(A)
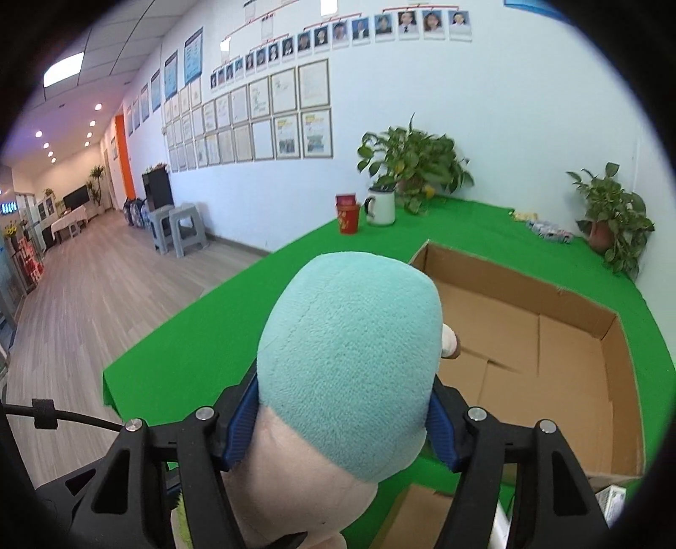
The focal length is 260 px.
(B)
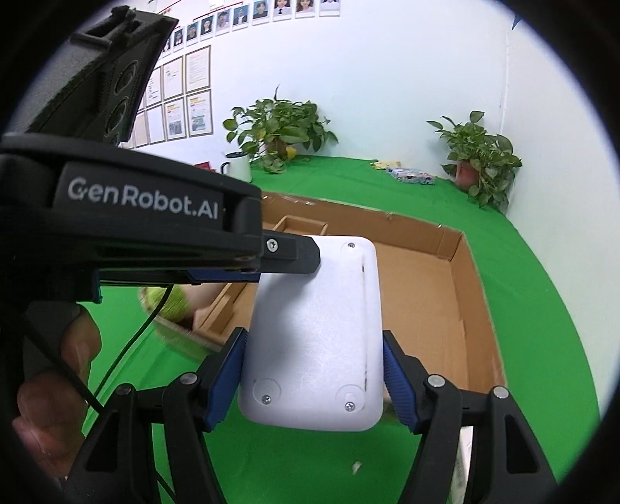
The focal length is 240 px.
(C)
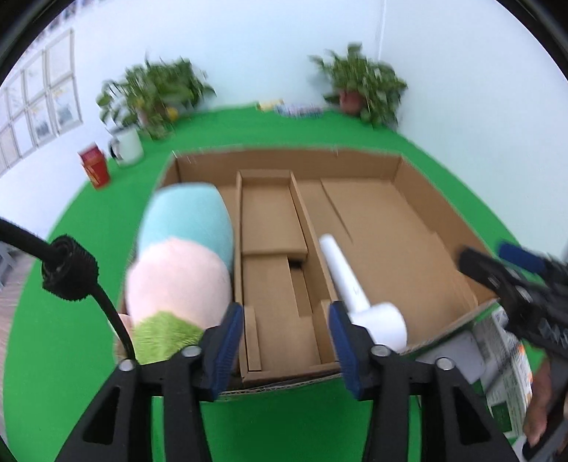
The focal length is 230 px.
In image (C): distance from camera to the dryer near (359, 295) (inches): 8.5
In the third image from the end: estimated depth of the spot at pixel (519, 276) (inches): 14.3
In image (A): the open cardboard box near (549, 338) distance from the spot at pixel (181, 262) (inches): 98.8
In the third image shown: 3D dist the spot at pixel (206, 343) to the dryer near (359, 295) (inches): 7.0
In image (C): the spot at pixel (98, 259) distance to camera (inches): 9.9
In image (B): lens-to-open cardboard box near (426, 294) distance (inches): 13.4
